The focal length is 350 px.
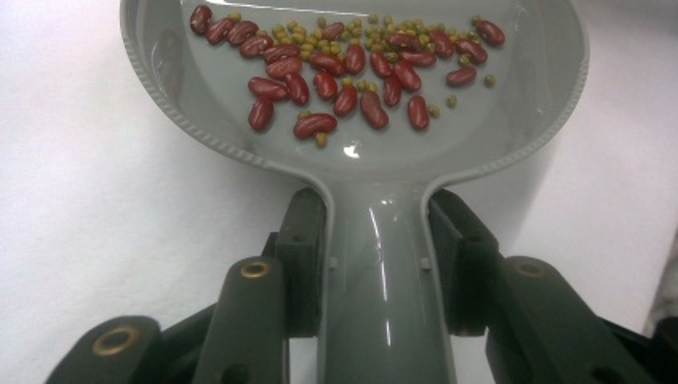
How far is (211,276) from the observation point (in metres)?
0.131

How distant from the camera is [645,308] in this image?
0.137m

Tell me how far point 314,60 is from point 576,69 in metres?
0.095

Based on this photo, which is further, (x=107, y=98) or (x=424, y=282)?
(x=107, y=98)

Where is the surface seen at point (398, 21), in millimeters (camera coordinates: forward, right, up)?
(168, 29, 83)

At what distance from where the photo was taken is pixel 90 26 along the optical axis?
19.6 cm

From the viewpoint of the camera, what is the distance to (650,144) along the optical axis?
0.180 metres

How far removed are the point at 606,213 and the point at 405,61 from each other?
11.5cm

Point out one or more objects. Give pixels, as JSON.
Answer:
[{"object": "grey dustpan", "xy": [512, 144]}]

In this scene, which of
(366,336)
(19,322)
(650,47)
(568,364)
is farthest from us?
(650,47)

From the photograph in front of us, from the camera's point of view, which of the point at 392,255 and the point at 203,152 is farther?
the point at 203,152

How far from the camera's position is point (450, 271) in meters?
0.075

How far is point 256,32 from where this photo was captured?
0.158 m

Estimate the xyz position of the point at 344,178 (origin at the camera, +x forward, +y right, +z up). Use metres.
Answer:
(0.105, 0.002, 0.004)

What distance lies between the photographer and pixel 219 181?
0.151 meters

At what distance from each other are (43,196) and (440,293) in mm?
161

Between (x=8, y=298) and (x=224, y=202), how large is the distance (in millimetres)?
81

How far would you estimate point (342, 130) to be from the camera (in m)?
0.128
